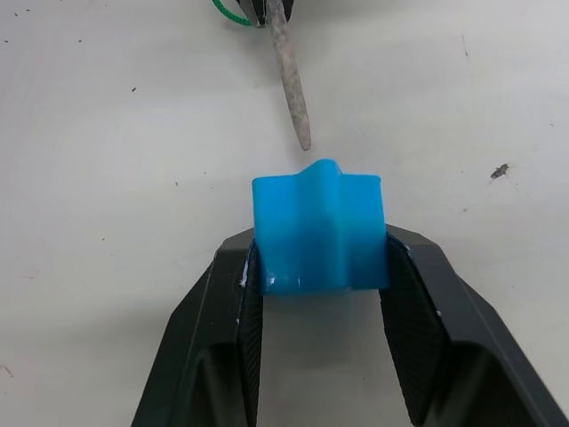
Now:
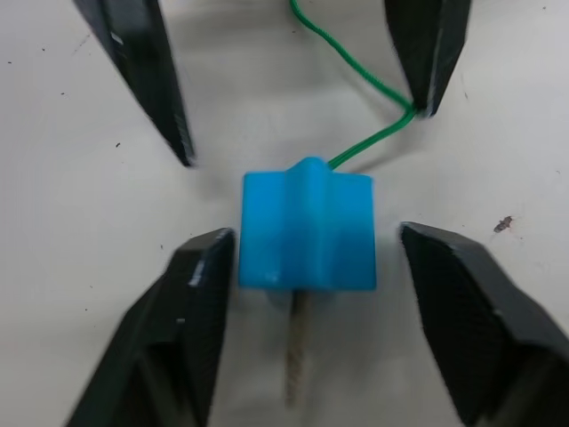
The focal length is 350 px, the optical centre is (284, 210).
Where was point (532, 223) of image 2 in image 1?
[526, 172]
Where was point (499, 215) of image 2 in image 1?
[496, 164]
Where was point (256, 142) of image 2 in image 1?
[267, 90]
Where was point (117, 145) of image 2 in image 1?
[133, 88]
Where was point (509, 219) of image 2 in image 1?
[506, 166]
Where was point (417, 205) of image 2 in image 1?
[419, 151]
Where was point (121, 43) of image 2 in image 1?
moved
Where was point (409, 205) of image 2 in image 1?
[411, 152]
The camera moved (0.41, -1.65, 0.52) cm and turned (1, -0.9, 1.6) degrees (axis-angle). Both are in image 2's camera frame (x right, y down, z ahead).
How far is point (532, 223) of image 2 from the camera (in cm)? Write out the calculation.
In image 1: (526, 172)
Lens distortion: small
Corrected for the turn = (526, 172) rotated by (-1, 0.9, -1.6) degrees = (533, 171)
Parallax in y = 171 - 223 = -52 px
Pixels from centre = 171 - 210 = -39 px
Depth = (focal length · move down - pixels from centre · move ahead) / parallax = (350 · (-1.65) - (-39) · 0.52) / (-52) = (-577.5 - (-20.28)) / (-52) = -557.22 / (-52) = 10.7 cm
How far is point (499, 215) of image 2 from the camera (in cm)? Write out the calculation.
In image 1: (496, 164)
Lens distortion: small
Corrected for the turn = (496, 164) rotated by (-1, 0.9, -1.6) degrees = (502, 164)
Parallax in y = 164 - 215 = -51 px
Pixels from centre = 164 - 210 = -46 px
Depth = (focal length · move down - pixels from centre · move ahead) / parallax = (350 · (-1.65) - (-46) · 0.52) / (-51) = (-577.5 - (-23.92)) / (-51) = -553.58 / (-51) = 10.9 cm
